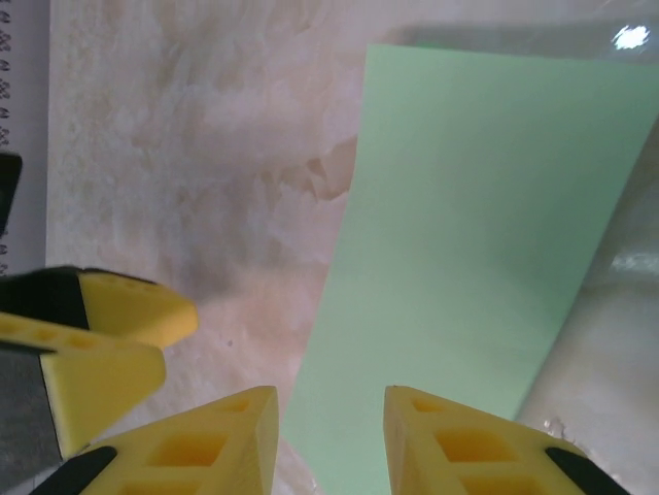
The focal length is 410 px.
* **depth of the spot at pixel 254,73 (millimetres):** 225
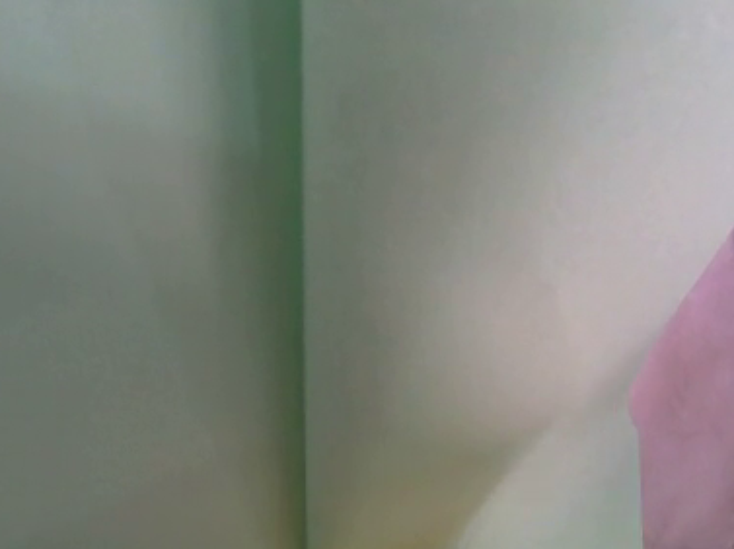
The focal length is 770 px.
* **depth of the spot at pixel 505,475 (millimetres):** 94
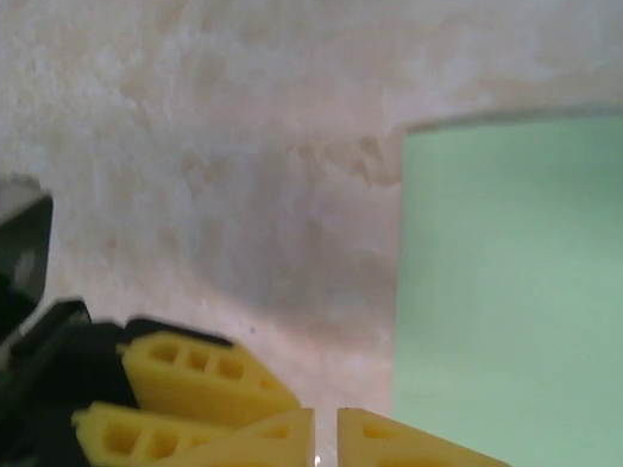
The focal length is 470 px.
* **depth of the spot at pixel 620,377 (millimetres):** 144
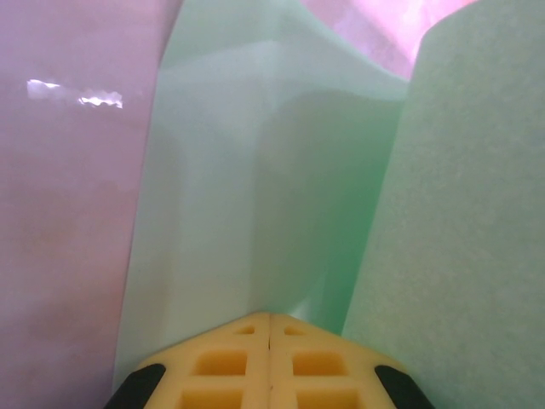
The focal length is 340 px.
* **depth of the spot at pixel 299,187 (millimetres):** 86
